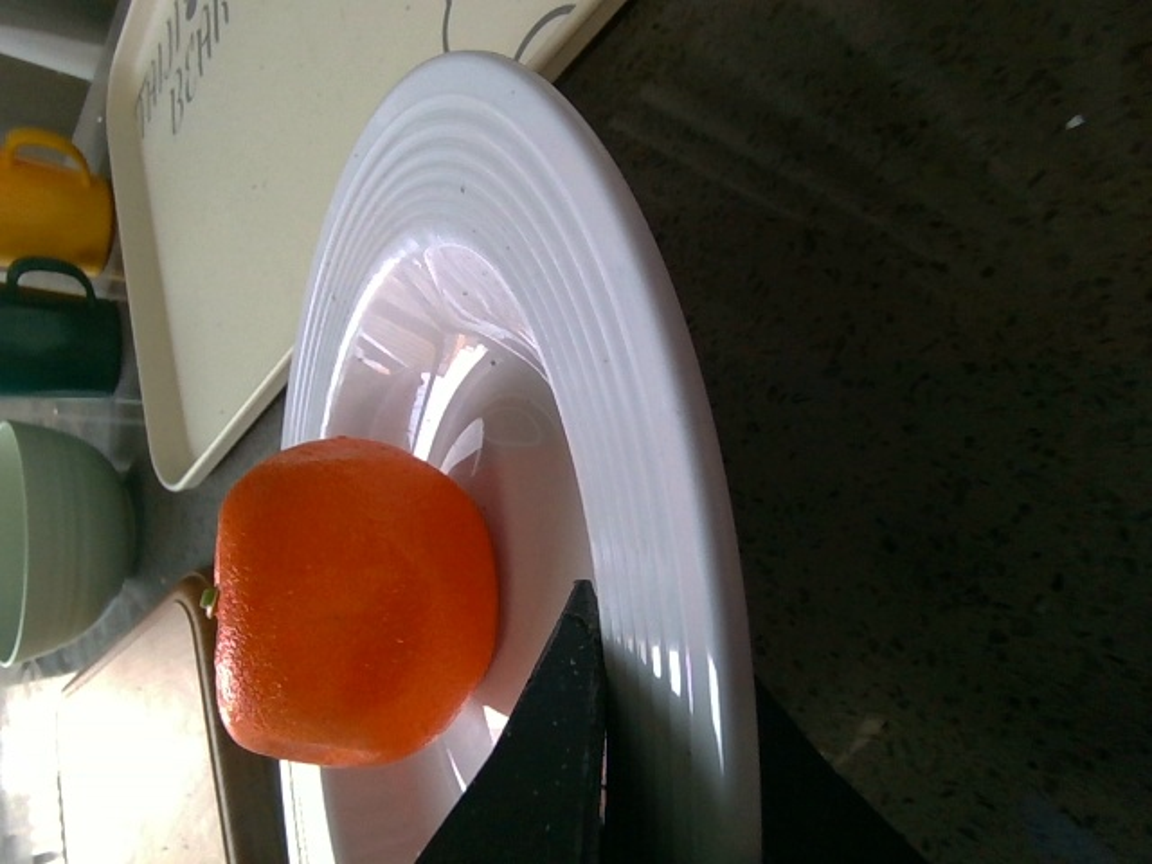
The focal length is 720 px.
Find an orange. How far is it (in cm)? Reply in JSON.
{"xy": [353, 602], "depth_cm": 14.1}
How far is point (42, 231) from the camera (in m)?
0.435
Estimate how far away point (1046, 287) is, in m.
0.108
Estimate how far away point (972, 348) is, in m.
0.114
